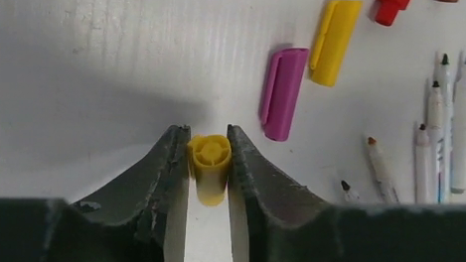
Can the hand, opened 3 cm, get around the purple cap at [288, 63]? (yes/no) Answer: yes
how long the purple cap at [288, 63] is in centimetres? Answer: 4.0 cm
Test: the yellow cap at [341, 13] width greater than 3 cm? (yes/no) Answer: no
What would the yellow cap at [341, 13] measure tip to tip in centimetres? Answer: 3.9 cm
